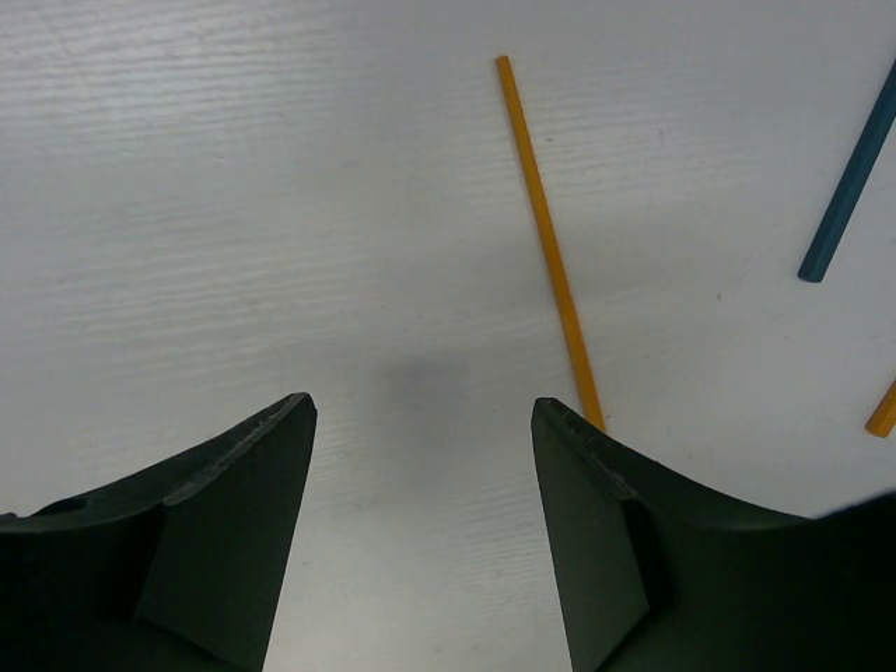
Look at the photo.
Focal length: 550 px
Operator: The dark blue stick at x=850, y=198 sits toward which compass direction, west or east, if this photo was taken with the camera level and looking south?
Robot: west
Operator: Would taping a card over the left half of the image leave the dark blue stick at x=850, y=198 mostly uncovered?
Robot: yes
